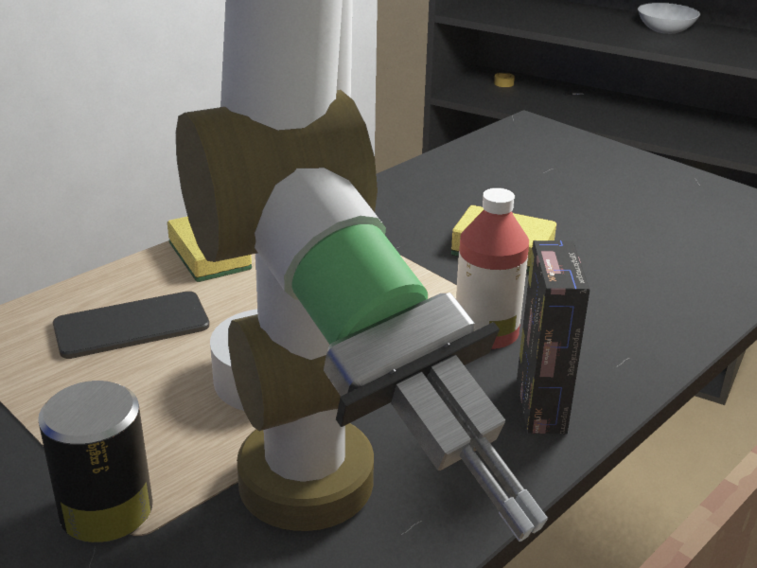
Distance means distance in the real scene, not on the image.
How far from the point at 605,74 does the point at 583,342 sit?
1.446 metres

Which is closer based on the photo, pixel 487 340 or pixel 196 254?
pixel 487 340

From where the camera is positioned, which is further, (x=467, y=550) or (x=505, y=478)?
(x=467, y=550)

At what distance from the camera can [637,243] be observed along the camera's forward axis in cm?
119.7

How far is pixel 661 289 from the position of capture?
1108 mm

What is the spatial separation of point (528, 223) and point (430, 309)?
26.44 inches

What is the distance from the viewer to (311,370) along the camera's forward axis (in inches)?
28.18

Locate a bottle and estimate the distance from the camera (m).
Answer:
[494, 267], 0.948 m

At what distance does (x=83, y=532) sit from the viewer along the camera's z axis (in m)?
0.757

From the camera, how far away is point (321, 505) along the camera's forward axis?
0.765 metres

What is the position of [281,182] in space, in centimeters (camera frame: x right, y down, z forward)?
(-5.3, -5.5, 52.9)

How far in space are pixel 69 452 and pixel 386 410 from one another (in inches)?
12.19

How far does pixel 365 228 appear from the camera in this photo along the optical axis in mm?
521

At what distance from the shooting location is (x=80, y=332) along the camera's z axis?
0.997m

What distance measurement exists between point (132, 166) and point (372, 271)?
3.435 feet

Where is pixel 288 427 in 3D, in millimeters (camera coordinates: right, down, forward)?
(-70, 111, 754)

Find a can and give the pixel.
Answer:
(96, 460)

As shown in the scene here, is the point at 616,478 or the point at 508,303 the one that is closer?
the point at 508,303

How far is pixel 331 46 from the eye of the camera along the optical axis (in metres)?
0.546
